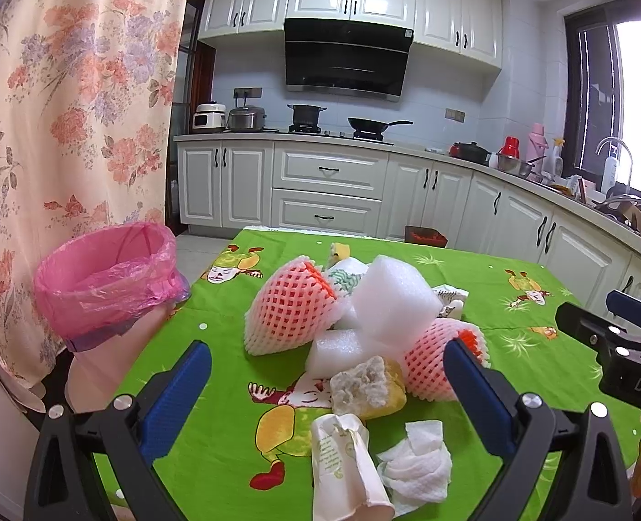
the pink-lined bin seen at (x=105, y=279) depth value - 0.25 m
the crumpled tissue seen at (x=416, y=466) depth estimate - 0.16 m
Euclidean the green tablecloth seen at (x=219, y=420)–the pink-lined bin seen at (x=105, y=279) - 0.20 m
the crushed paper cup seen at (x=347, y=470) depth value - 0.16 m
